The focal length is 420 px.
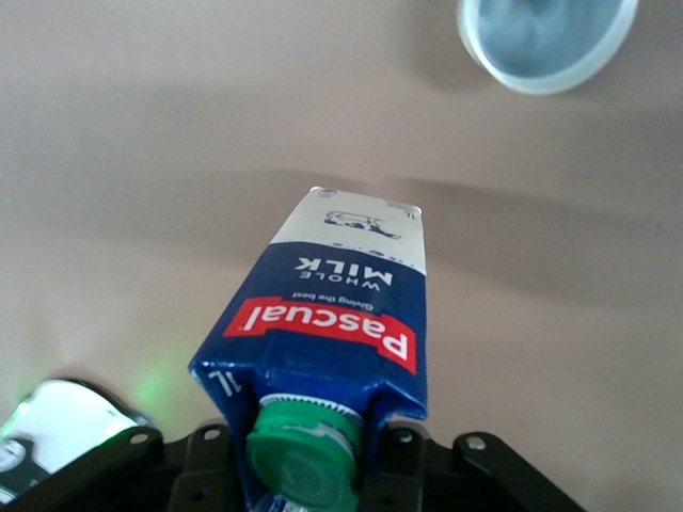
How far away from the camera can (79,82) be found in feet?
1.23

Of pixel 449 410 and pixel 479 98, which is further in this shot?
pixel 449 410

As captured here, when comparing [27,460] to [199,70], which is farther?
[27,460]

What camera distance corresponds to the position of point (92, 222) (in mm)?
444

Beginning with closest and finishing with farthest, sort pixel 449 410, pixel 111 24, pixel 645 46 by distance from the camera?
pixel 645 46 → pixel 111 24 → pixel 449 410

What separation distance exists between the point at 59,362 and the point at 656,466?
0.77 m

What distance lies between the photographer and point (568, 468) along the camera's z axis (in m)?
0.50

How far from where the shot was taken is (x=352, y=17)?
315mm

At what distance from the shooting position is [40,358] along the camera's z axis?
56.7cm

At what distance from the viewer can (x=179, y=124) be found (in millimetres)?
377

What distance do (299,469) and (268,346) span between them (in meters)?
0.03

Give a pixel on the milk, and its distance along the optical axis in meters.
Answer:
(332, 321), 0.122 meters

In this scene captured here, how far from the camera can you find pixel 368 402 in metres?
0.11

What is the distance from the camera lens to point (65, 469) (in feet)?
0.33

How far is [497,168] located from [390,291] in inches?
10.13

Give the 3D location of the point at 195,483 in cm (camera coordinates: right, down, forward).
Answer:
(-3.2, 4.8, 8.9)

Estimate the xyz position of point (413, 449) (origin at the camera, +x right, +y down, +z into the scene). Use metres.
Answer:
(0.018, 0.050, 0.110)

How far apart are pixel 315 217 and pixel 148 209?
303 millimetres
